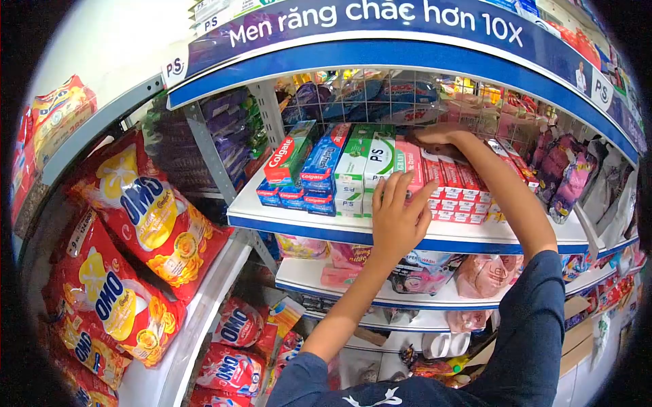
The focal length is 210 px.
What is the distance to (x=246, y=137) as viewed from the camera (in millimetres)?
555

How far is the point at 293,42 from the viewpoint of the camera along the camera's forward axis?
0.17 m

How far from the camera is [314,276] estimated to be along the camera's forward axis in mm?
670

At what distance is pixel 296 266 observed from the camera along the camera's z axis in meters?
0.66

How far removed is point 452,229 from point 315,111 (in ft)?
1.60

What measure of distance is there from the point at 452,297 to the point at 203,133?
76.9 centimetres

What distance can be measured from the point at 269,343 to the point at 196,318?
0.47 m

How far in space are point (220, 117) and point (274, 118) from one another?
0.17m

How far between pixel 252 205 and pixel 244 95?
0.30 meters

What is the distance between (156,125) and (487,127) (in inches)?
36.38

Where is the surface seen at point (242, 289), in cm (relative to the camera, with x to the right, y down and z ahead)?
(-33.6, 31.3, 68.3)

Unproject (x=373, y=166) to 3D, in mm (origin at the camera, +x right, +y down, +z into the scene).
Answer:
(66, -64, 341)

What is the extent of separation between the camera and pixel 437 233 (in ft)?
1.04

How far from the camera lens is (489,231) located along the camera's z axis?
0.30 metres

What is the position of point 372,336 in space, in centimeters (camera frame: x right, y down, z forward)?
(22.1, 75.6, 101.8)

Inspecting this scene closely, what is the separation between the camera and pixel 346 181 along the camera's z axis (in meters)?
0.34

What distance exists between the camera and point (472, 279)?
45.4cm

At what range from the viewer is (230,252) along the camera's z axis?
50.8 centimetres
